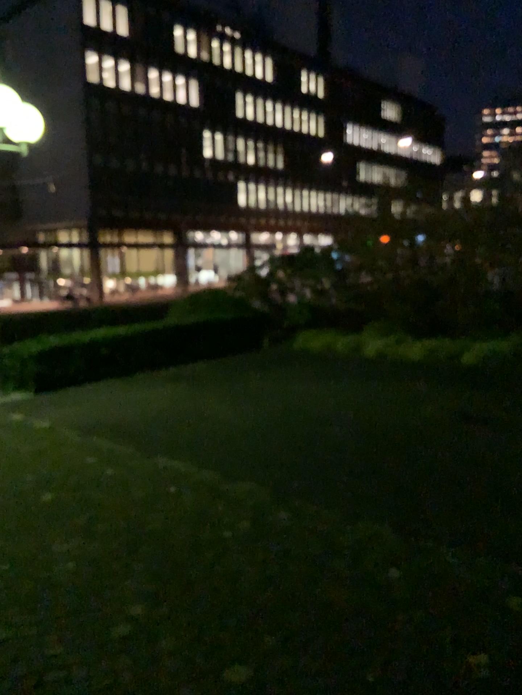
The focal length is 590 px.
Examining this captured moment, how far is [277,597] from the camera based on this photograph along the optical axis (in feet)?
9.05

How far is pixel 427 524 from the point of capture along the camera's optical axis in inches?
138

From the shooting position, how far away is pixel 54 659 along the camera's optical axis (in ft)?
7.80

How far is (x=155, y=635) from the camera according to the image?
2.51m

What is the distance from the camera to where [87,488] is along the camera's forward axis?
4.22m

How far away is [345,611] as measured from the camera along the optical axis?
263 centimetres

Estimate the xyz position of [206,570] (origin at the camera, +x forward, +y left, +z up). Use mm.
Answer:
(3027, 273, -1182)

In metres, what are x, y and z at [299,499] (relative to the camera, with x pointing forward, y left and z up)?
(3.93, -0.26, -1.06)

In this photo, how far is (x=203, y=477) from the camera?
4.39m

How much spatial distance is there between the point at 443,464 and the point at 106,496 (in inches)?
98.4

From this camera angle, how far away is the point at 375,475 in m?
4.33

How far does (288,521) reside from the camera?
3584 millimetres

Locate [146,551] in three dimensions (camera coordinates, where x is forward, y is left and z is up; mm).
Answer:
(3258, 624, -1168)

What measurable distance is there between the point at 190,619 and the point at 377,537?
4.00ft
